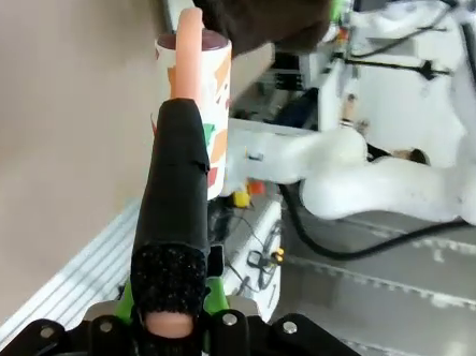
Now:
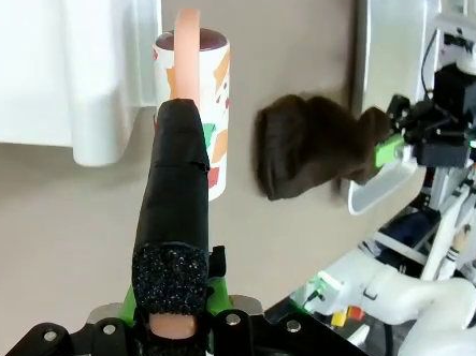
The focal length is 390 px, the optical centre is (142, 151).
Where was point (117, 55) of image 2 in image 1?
out of view
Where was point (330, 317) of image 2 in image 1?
[232, 198]
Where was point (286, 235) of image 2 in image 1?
[135, 109]
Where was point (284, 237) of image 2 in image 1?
[134, 111]
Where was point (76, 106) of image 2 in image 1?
out of view
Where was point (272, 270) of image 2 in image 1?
[136, 145]
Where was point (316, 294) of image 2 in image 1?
hidden
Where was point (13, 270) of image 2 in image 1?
out of view
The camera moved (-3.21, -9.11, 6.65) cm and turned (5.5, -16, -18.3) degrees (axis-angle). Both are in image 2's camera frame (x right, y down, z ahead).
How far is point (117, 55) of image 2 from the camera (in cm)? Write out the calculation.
Same point in image 1: out of view, so can't triangulate
Estimated depth ≈ 18.7 cm
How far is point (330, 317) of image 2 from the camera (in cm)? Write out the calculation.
Same point in image 1: (232, 198)
Lens distortion: too large to triangulate
Estimated depth ≈ 89.9 cm
